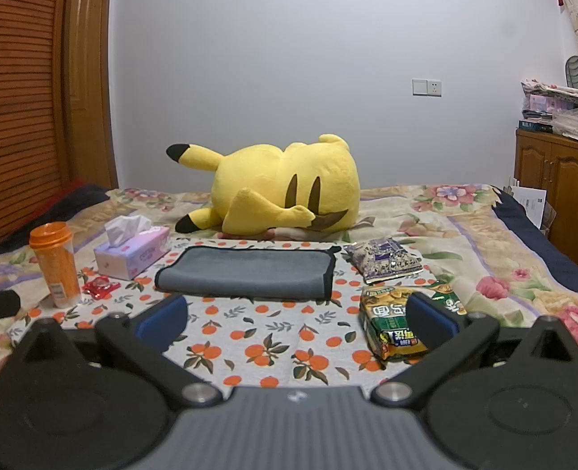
Query: Say how far pixel (517, 295) is from pixel (438, 196). In metres, please.
Result: 0.608 metres.
Query: Quick check: how far is pixel (104, 48) from pixel (380, 282)? In metres, please.
Result: 2.232 metres.
Query: Can you tell how far pixel (380, 282) is from the camera? In metres, please.
Result: 0.559 metres.
Query: How much more depth does pixel (438, 196) have than pixel (517, 295)? In metres, please.
Result: 0.548 metres.
Query: How far from the camera would you say pixel (543, 286) is? In metres, please.
Result: 0.503 metres.
